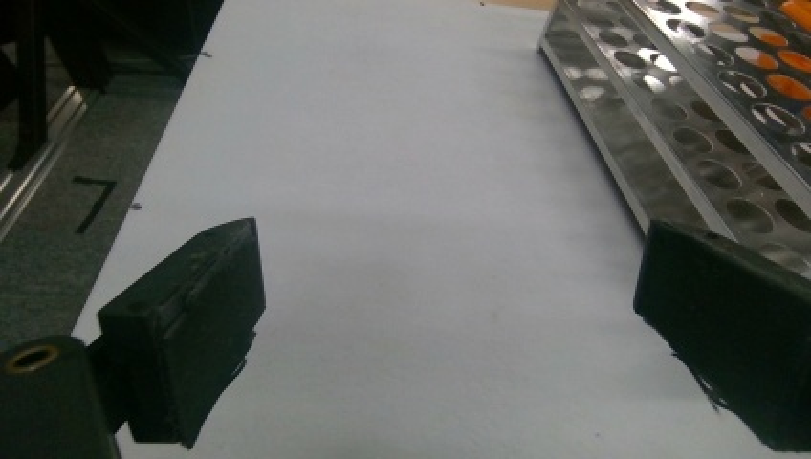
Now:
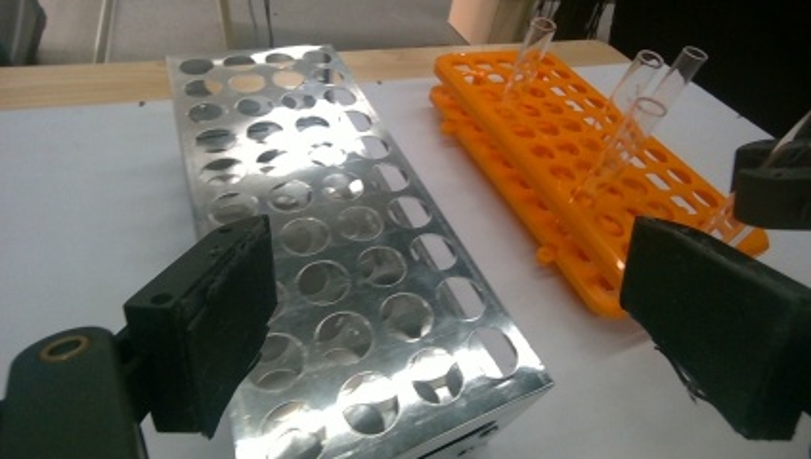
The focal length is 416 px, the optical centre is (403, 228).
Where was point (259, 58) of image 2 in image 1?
out of view
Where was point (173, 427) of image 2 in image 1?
on the gripper
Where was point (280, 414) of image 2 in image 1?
out of view
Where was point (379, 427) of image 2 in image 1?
out of view
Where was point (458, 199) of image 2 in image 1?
hidden
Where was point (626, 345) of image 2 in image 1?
out of view
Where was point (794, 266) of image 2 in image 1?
out of view
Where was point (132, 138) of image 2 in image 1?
[484, 27]
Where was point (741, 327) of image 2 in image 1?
on the gripper
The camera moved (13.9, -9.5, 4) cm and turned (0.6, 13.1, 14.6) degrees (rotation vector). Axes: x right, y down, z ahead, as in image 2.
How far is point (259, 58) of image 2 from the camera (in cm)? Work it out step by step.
In image 1: out of view, so can't triangulate
Estimated depth ≈ 24.8 cm
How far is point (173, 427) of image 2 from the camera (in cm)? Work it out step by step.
In image 1: it moves with the camera, so can't triangulate
Estimated depth ≈ 6.5 cm
